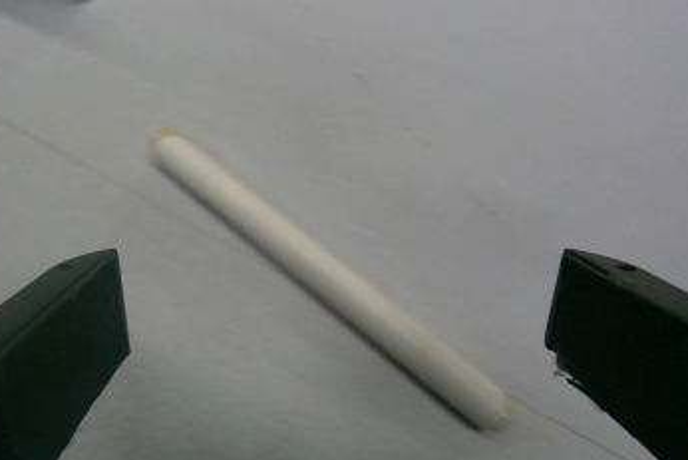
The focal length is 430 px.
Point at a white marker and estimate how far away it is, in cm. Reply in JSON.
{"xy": [476, 397], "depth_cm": 12.4}
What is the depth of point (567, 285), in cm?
8.4
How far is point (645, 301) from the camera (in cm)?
6.8
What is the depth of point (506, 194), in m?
0.156
